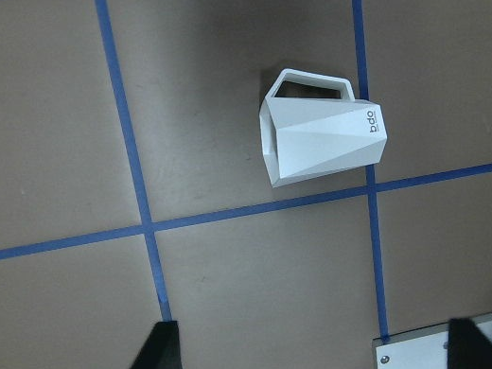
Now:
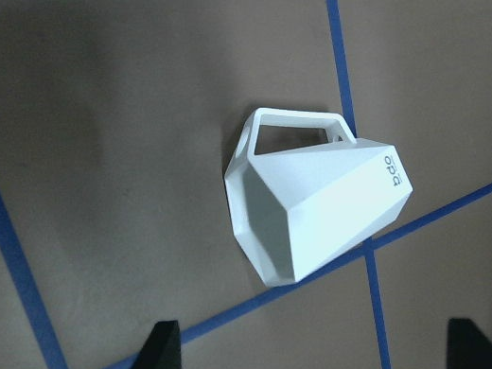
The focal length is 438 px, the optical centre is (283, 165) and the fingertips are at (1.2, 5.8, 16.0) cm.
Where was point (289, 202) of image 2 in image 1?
[279, 125]
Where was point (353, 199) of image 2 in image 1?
[331, 134]
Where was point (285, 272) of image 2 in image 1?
[277, 174]
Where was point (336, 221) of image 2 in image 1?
[315, 146]
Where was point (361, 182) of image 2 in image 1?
[342, 124]
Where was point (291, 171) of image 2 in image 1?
[290, 108]
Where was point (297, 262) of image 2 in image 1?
[281, 166]
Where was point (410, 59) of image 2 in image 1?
[425, 45]
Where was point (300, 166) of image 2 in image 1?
[297, 106]
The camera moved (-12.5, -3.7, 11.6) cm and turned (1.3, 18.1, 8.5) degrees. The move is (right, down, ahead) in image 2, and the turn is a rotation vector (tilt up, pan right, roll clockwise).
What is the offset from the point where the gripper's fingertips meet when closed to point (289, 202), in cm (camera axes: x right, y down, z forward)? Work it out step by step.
Same point in image 1: (279, 125)
Lens distortion: small
Corrected for the turn = (279, 125) rotated by (-1.3, -18.1, -8.5) degrees = (130, 145)
Shift in x = 130 - 289 = -159 px
Pixels from centre = 130 - 283 = -153 px
Depth = (focal length · move right - pixels from centre · move ahead) / shift = (438 · (-12.5) - (-153) · 11.6) / (-159) = (-5475 - (-1774.8)) / (-159) = -3700.2 / (-159) = 23.3 cm
Right of the camera = (x - centre x) · depth / focal length = (289 - 283) · 23.3 / 438 = 0.3 cm
Down from the camera = (y - centre y) · depth / focal length = (202 - 165) · 23.3 / 438 = 2.0 cm
Offset = (right, down, depth) - fingertips = (0.3, 2.0, 23.3) - (1.2, 5.8, 16.0) = (-0.9, -3.8, 7.3) cm
Between the fingers? no
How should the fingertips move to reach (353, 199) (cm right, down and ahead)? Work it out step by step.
Same point in image 1: (331, 134)
Lens distortion: small
Corrected for the turn = (331, 134) rotated by (-1.3, -18.1, -8.5) degrees = (187, 147)
Shift in x = 187 - 353 = -166 px
Pixels from centre = 187 - 283 = -96 px
Depth = (focal length · move right - pixels from centre · move ahead) / shift = (438 · (-12.5) - (-96) · 11.6) / (-166) = (-5475 - (-1113.6)) / (-166) = -4361.4 / (-166) = 26.3 cm
Right of the camera = (x - centre x) · depth / focal length = (353 - 283) · 26.3 / 438 = 4.2 cm
Down from the camera = (y - centre y) · depth / focal length = (199 - 165) · 26.3 / 438 = 2.0 cm
Offset = (right, down, depth) - fingertips = (4.2, 2.0, 26.3) - (1.2, 5.8, 16.0) = (3.0, -3.8, 10.3) cm
Between the fingers? no
